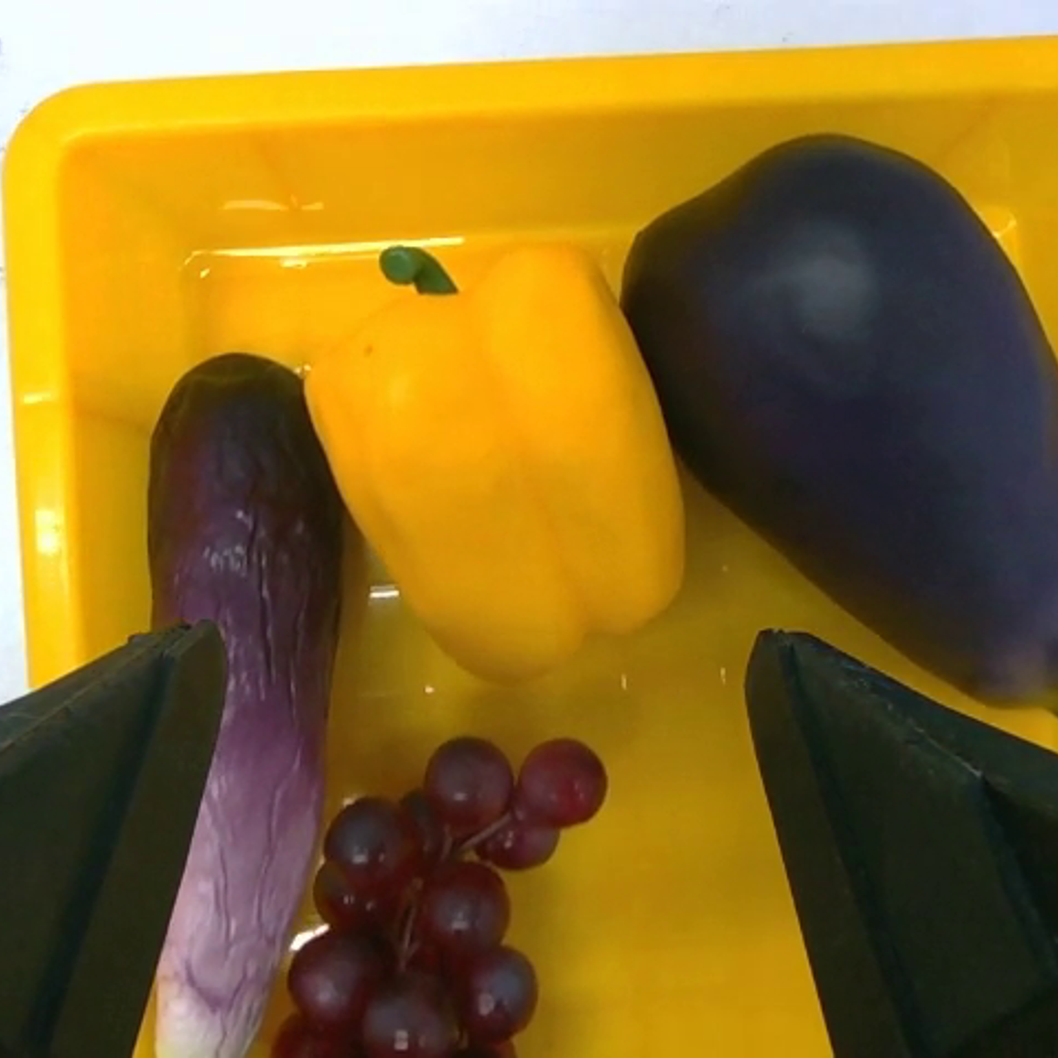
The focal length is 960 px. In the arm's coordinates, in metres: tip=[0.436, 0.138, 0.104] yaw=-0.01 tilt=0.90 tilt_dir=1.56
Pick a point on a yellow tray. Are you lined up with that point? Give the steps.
Yellow tray: pixel (208, 197)
Spot straight below the gripper: (485, 626)
Gap right in the image ≈ -0.062 m
Gap up in the image ≈ 0.094 m
Image right, in the arm's axes = (cos(yaw), sin(yaw)) = (cos(-0.01), sin(-0.01)) = (1.000, -0.010)
Image up, in the arm's axes = (-sin(yaw), cos(yaw)) = (0.010, 1.000)
Move = gap right * image right + gap up * image up = -0.062 * (1.000, -0.010) + 0.094 * (0.010, 1.000) = (-0.061, 0.095) m
Goal = tip + move = (0.436, 0.138) + (-0.061, 0.095) = (0.375, 0.233) m
Distance to move = sqrt((-0.061)^2 + 0.095^2) = 0.113 m
Lined up (within 0.02 m)? 0.113 >= 0.02, so no
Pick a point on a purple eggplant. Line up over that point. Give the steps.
Purple eggplant: pixel (823, 296)
Spot straight below the gripper: (485, 626)
Gap right in the image ≈ 0.062 m
Gap up in the image ≈ 0.062 m
Image right, in the arm's axes = (cos(yaw), sin(yaw)) = (cos(-0.01), sin(-0.01)) = (1.000, -0.010)
Image up, in the arm's axes = (-sin(yaw), cos(yaw)) = (0.010, 1.000)
Move = gap right * image right + gap up * image up = 0.062 * (1.000, -0.010) + 0.062 * (0.010, 1.000) = (0.063, 0.061) m
Goal = tip + move = (0.436, 0.138) + (0.063, 0.061) = (0.499, 0.199) m
Distance to move = sqrt(0.063^2 + 0.061^2) = 0.088 m
Lined up to begin with (within 0.02 m)? 0.088 >= 0.02, so no
